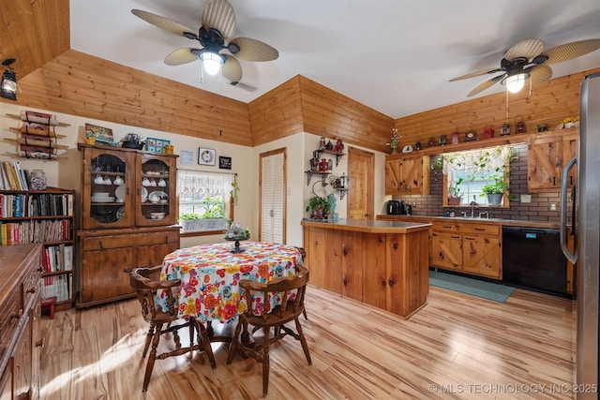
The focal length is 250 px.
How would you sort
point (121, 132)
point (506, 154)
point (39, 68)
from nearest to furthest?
point (39, 68), point (121, 132), point (506, 154)

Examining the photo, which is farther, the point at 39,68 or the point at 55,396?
the point at 39,68

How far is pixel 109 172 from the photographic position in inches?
127

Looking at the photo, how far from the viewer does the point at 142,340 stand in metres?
2.35

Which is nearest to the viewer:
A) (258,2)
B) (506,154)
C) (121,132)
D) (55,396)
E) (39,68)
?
(55,396)

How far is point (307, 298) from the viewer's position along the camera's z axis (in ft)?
11.1

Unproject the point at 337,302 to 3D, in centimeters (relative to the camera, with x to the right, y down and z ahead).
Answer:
(49, 133, 327)

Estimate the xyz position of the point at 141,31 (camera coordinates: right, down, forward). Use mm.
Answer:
(-1642, -1744, 2592)

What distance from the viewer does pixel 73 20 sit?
2.43 meters

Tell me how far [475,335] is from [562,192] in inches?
61.8

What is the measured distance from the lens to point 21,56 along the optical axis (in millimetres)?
2428

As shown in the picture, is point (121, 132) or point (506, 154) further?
point (506, 154)

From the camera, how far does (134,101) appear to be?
3.48 meters

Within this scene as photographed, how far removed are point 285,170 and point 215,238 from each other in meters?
1.75

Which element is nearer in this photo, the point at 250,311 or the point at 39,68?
the point at 250,311

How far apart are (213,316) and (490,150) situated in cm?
516

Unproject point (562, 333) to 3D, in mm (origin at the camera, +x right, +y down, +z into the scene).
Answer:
(2585, 1323, 2475)

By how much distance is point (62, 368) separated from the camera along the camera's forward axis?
6.38 ft

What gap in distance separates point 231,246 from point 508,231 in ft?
13.3

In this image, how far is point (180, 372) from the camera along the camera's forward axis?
1933mm

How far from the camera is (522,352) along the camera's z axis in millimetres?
2191

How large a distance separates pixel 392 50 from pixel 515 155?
3.08 m

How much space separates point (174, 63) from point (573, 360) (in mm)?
4458
